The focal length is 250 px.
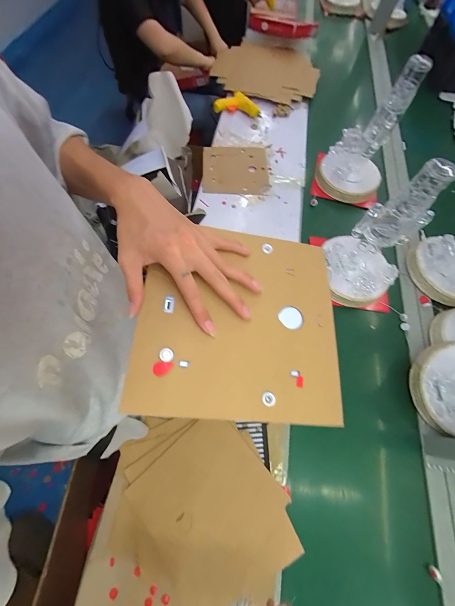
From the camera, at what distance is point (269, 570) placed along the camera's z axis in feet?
1.438

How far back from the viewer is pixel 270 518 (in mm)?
475

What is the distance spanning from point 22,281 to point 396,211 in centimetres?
61.6

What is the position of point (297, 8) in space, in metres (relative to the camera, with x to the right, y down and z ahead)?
(0.494, -2.084, 1.761)

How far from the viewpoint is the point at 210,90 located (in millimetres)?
1136

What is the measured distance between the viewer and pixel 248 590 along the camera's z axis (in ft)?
1.403

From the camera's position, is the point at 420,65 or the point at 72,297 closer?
the point at 72,297

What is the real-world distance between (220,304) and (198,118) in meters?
1.337

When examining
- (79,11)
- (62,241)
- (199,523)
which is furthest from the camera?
(79,11)

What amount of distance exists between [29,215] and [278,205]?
760 mm

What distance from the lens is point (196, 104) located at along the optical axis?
1.210 metres

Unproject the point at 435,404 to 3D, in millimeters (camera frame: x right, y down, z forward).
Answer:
(439, 216, 526)

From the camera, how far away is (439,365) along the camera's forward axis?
56.8 centimetres

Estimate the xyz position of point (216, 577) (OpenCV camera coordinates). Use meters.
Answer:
(-0.019, 0.481, 0.436)

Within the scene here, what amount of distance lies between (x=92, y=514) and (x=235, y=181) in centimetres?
123.2

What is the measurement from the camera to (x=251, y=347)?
26.6 cm

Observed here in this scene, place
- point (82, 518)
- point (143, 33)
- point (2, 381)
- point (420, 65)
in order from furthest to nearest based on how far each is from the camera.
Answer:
1. point (143, 33)
2. point (82, 518)
3. point (420, 65)
4. point (2, 381)

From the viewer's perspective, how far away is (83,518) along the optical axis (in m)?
0.830

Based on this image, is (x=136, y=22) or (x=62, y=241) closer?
(x=62, y=241)

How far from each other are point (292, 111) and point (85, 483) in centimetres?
162.3

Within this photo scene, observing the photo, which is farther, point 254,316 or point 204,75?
point 204,75

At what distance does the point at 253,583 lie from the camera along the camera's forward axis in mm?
431

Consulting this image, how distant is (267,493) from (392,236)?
0.601 metres
